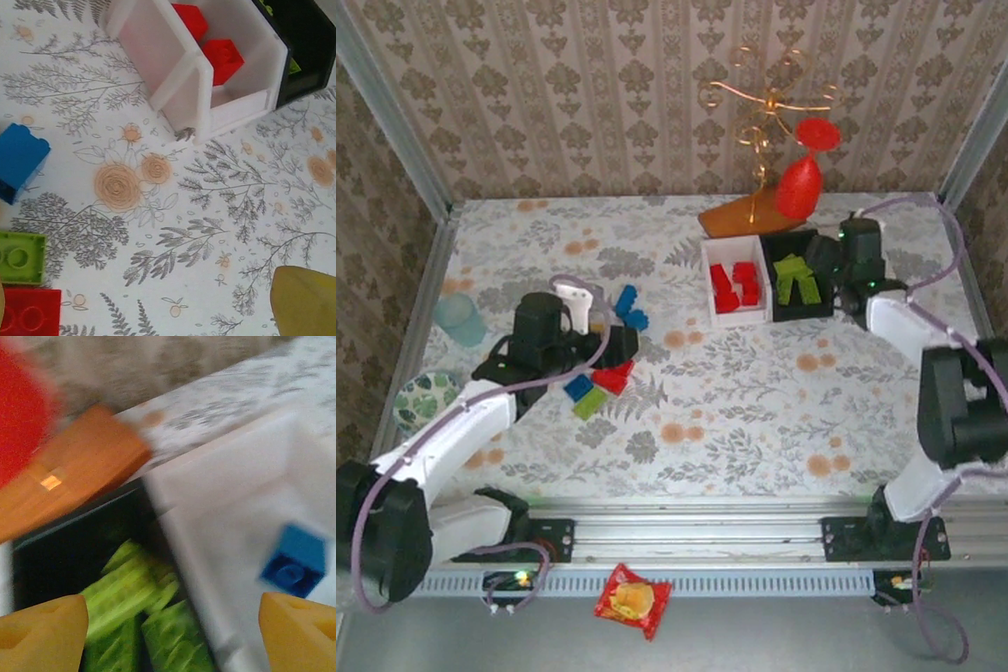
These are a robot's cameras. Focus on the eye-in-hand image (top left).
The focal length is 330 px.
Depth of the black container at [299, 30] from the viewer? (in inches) approx. 16.9 inches
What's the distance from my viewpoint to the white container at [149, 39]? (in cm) approx. 29.7 centimeters
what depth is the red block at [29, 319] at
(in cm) approx. 18.2 centimeters
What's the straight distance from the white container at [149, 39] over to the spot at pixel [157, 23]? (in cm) approx. 2.0 centimeters
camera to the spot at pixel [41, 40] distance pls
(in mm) approx. 293 millimeters
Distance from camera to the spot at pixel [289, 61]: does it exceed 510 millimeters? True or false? false
